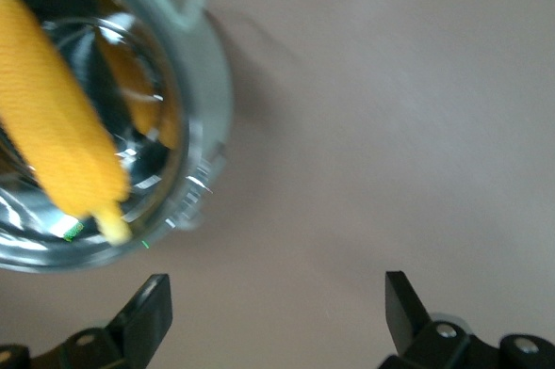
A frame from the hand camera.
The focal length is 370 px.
The end effector reaches the corn near (49, 120) with its fingertips after moving 15.3 cm left, 6.7 cm up and 8.0 cm forward.
